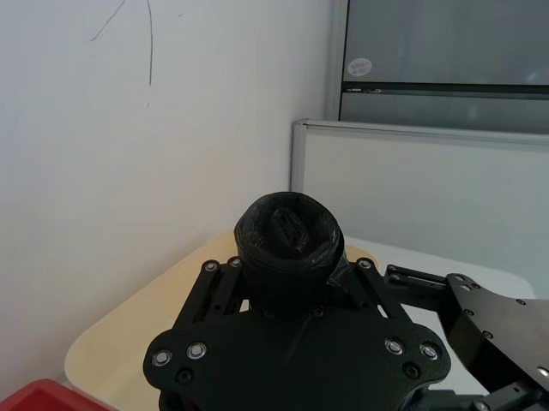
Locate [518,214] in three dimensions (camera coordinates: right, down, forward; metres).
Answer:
(0.538, 0.017, 0.733)

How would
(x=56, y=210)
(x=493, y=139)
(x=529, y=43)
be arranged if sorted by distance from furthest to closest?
(x=529, y=43) → (x=493, y=139) → (x=56, y=210)

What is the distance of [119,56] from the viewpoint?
0.348 metres

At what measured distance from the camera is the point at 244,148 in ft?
2.090

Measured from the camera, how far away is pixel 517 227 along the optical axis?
2.432 ft

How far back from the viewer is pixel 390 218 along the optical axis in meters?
0.839

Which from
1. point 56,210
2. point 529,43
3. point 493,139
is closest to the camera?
point 56,210

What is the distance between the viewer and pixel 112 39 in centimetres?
33.7

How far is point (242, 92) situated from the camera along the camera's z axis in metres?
0.582

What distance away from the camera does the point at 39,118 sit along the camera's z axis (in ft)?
0.962

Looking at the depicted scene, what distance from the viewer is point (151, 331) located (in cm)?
40.0

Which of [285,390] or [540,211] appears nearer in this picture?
[285,390]

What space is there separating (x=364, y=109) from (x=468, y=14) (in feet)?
1.184

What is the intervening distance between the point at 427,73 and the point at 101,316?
39.91 inches

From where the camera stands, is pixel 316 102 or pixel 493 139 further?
pixel 316 102

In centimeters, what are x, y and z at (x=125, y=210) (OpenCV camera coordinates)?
(-17.9, 0.4, 40.7)

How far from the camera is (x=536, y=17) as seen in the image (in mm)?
853

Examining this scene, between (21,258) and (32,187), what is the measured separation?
0.214 feet

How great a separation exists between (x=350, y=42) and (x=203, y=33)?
2.334 ft

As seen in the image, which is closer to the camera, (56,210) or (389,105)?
(56,210)

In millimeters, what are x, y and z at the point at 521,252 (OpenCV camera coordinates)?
(560, 103, 753)

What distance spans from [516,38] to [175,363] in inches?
44.67

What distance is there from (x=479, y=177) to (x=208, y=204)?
0.592 meters
